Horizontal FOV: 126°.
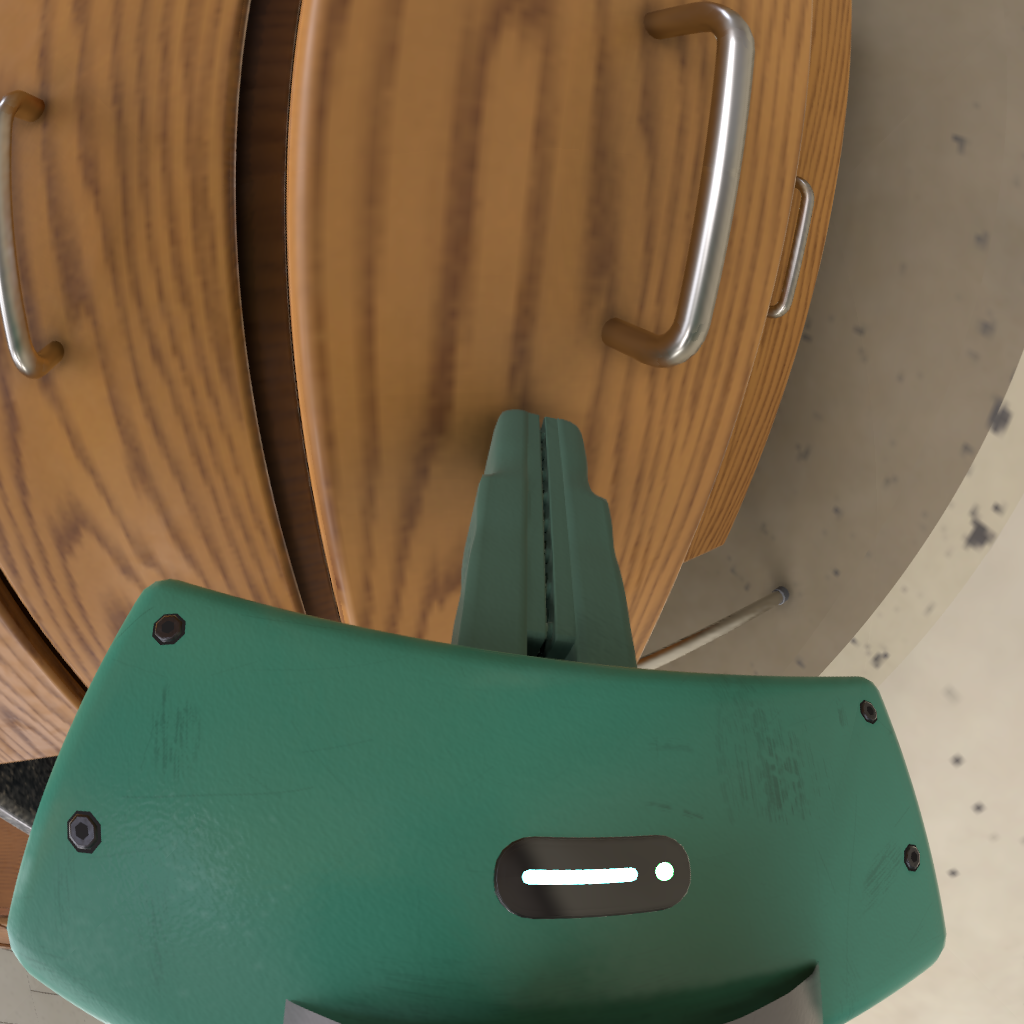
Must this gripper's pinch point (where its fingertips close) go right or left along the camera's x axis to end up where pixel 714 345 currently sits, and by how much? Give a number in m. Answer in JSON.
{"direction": "right", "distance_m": 0.068}

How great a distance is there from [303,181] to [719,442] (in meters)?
0.182

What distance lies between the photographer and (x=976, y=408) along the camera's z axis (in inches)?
10.46

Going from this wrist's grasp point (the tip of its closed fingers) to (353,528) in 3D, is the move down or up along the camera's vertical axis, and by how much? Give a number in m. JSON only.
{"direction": "down", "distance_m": 0.034}

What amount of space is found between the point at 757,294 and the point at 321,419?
159 millimetres

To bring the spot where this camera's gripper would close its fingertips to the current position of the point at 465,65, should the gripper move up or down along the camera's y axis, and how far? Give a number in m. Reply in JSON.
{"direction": "up", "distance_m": 0.064}

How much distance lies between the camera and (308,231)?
7.5 cm

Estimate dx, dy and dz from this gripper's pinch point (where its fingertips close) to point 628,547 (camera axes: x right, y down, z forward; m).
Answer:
(0.044, 0.045, 0.054)

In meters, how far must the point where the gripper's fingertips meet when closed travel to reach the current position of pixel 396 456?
0.047

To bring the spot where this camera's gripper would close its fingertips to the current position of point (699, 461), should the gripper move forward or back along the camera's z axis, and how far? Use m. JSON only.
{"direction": "forward", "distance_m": 0.045}

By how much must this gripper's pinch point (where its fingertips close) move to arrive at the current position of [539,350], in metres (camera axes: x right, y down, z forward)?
(0.001, -0.013, -0.024)

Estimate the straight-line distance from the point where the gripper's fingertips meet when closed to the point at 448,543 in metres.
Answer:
0.047

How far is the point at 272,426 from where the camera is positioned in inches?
7.61

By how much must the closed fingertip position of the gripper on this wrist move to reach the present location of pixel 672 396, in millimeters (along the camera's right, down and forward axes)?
(51, -11, 13)

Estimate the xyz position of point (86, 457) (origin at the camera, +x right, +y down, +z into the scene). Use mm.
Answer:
(-176, -22, 134)

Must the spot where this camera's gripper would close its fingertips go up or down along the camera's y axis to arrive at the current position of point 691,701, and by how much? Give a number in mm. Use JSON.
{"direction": "down", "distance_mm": 52}

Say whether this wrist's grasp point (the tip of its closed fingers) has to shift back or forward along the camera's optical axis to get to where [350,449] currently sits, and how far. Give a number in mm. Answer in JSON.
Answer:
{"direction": "back", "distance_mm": 34}

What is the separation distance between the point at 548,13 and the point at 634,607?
24.6 cm

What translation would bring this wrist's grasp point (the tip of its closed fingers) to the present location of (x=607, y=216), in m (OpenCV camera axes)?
(0.019, -0.048, -0.040)

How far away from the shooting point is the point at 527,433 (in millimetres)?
111
